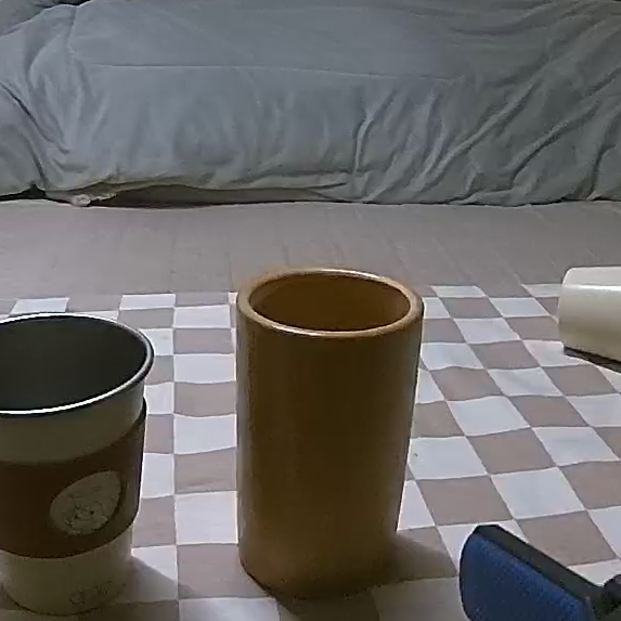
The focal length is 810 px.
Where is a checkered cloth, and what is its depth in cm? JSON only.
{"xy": [613, 468], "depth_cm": 39.6}
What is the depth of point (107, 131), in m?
1.115
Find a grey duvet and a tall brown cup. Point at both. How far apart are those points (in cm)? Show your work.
Grey duvet: pixel (246, 77), depth ≈ 115.4 cm
Tall brown cup: pixel (324, 340), depth ≈ 27.6 cm
Difference in the image plane ≈ 39.4 cm
Depth difference = 115.4 - 27.6 = 87.8 cm
Distance = √(difference in the image plane² + depth difference²) = √(39.4² + 87.8²) = 96.2 cm
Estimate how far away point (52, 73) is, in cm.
113.0
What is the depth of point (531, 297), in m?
0.608
